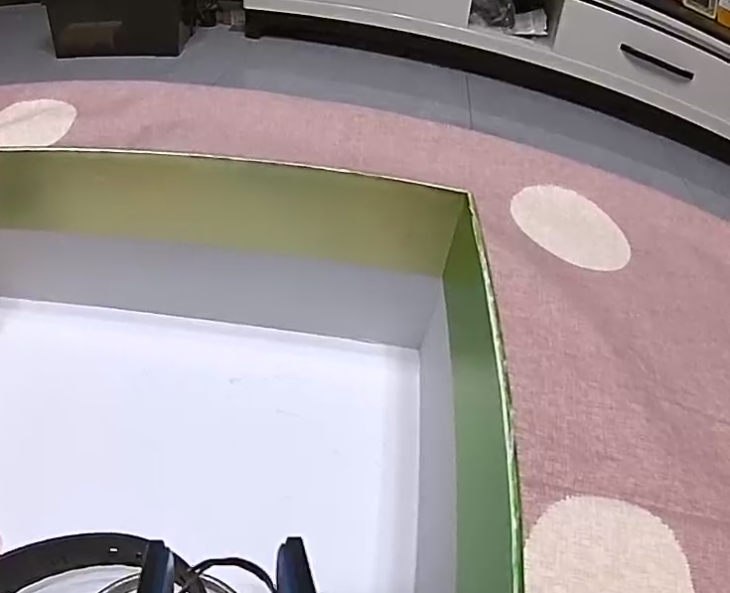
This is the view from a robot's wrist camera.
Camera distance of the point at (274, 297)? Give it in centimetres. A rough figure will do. About 22 centimetres.
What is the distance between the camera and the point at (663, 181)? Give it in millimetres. About 1454 millimetres.
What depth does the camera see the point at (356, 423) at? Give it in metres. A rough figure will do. About 0.20 metres.
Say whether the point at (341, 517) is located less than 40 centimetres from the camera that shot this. Yes.
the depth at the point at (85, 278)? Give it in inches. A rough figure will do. About 8 inches.
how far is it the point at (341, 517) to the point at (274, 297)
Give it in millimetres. About 81 millimetres.
